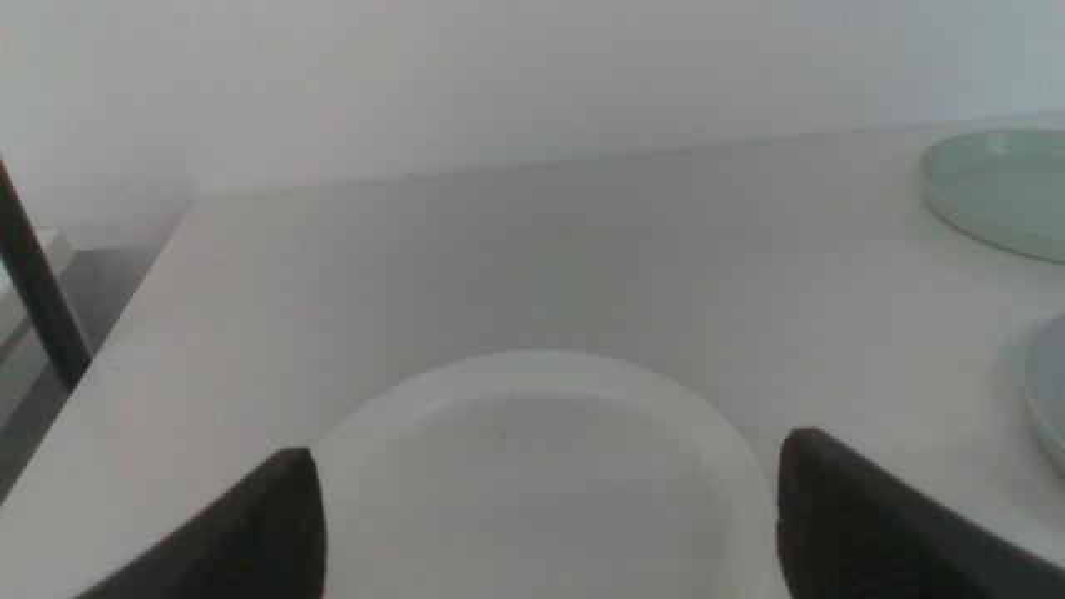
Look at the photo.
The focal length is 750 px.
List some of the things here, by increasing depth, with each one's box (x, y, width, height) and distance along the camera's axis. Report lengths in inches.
white plate: [315, 351, 459, 248], 12.6 in
white plate: [1023, 314, 42, 157], 14.4 in
light green plate: [919, 130, 146, 131], 20.9 in

